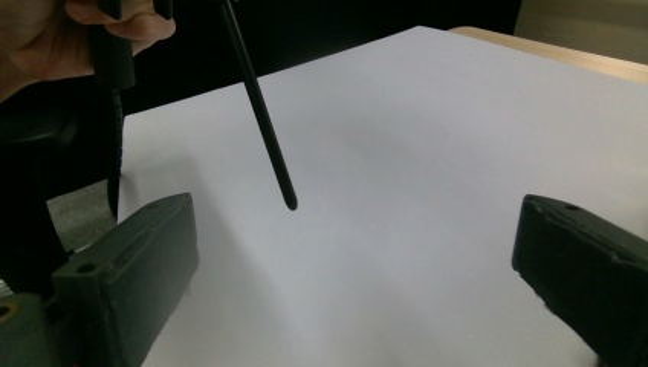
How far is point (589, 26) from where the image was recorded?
125.3cm

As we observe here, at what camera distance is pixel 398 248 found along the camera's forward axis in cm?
21.9

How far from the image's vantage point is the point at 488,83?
0.38 metres

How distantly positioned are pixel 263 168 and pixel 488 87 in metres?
0.26

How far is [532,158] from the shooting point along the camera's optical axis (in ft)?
0.88

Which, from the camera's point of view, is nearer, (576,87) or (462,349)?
(462,349)

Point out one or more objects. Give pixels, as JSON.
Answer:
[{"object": "stick", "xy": [263, 121]}]

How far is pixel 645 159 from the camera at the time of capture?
0.24 metres

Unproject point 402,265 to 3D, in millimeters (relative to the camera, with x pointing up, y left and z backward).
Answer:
(-52, -50, -208)

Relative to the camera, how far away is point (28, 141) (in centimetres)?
30.9

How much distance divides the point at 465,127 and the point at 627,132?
0.12 m

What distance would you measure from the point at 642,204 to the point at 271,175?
0.27 metres

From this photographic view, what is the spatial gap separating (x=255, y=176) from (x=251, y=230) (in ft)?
0.22

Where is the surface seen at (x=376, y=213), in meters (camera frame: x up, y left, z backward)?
(-0.023, -0.039, -0.246)

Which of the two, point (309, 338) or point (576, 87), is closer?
point (309, 338)

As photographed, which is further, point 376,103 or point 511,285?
point 376,103

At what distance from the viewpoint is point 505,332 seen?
0.17 m

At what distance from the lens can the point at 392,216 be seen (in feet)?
0.79
